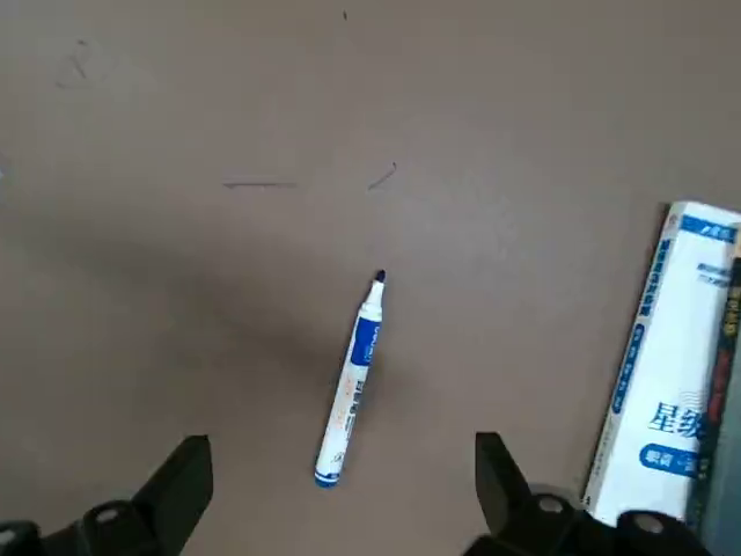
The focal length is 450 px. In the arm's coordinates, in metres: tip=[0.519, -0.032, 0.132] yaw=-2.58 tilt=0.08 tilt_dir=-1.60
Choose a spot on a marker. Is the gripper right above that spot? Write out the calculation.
Marker: at (366, 329)
Going straight down, the gripper lands at: (350, 361)
Error right in the image ≈ 0.010 m
Error up in the image ≈ 0.020 m
Image right, in the arm's axes = (cos(yaw), sin(yaw)) = (cos(-2.58), sin(-2.58)) = (-0.846, -0.533)
Image up, in the arm's axes = (-sin(yaw), cos(yaw)) = (0.533, -0.846)
Move = error right × image right + error up × image up = 0.010 × (-0.846, -0.533) + 0.020 × (0.533, -0.846) = (0.002, -0.022) m
New position = tip + move = (0.519, -0.032) + (0.002, -0.022) = (0.521, -0.054) m
Distance to move = √(0.002² + (-0.022)²) = 0.022 m
Lined up (within 0.02 m)? 0.022 ≥ 0.02, so no
